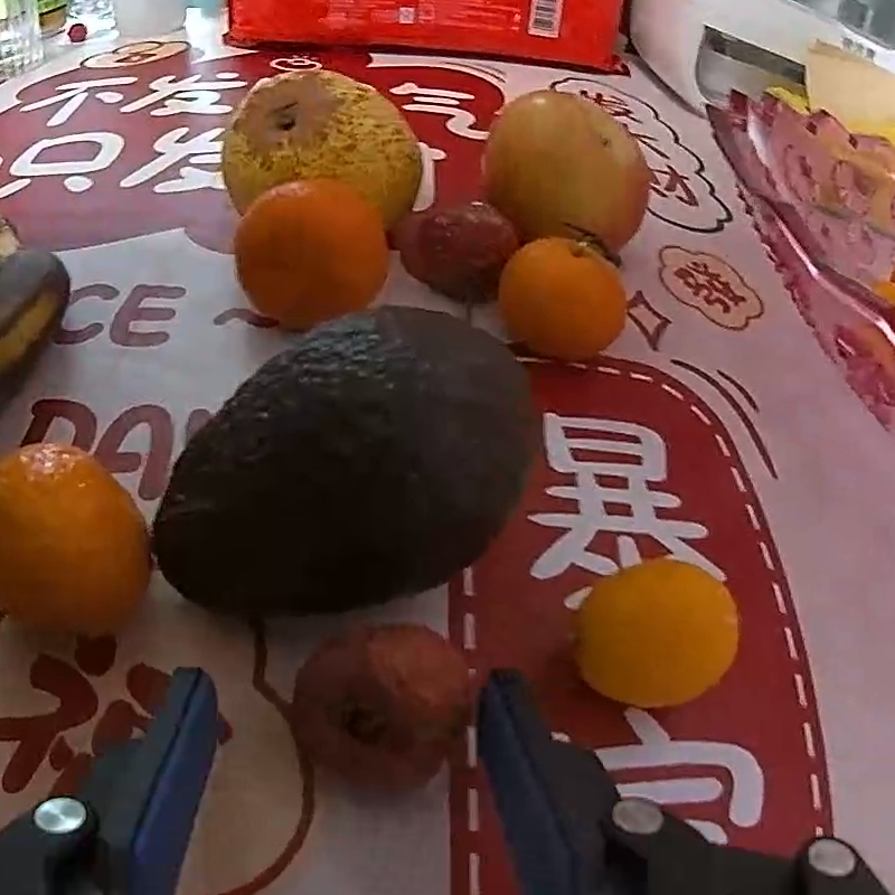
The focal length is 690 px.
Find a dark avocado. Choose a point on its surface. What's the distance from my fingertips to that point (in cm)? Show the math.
Where the fingertips would meet: at (351, 695), depth ≈ 12.9 cm
Dark avocado: at (365, 465), depth ≈ 11.9 cm
Forward = object depth − fingertip depth = 11.9 − 12.9 = -1.0 cm
Right of the fingertips ≈ 0.2 cm
Down from the fingertips ≈ -4.4 cm
Straight-line distance = √(forward² + right² + down²) = √((-1.0)² + 0.2² + (-4.4)²) = 4.5 cm
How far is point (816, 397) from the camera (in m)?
0.208
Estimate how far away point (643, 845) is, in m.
0.070
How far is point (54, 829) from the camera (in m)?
0.072
